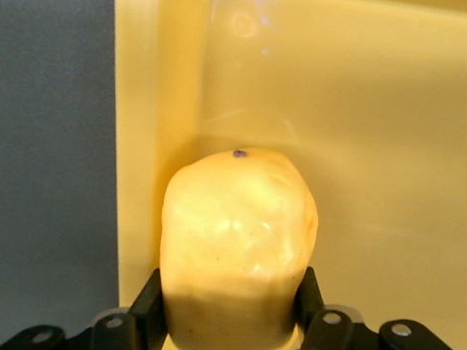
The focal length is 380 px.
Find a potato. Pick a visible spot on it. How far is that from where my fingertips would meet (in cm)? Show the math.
Where the fingertips would meet: pixel (234, 303), depth ≈ 16.4 cm
Potato: pixel (240, 217), depth ≈ 12.2 cm
Ahead = object depth - fingertip depth = 12.2 - 16.4 = -4.2 cm
Right of the fingertips ≈ 0.5 cm
Down from the fingertips ≈ -4.4 cm
Straight-line distance = sqrt(ahead^2 + right^2 + down^2) = sqrt((-4.2)^2 + 0.5^2 + (-4.4)^2) = 6.1 cm
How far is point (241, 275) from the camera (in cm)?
12.5
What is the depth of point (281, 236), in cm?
12.4
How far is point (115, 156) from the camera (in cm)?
16.8
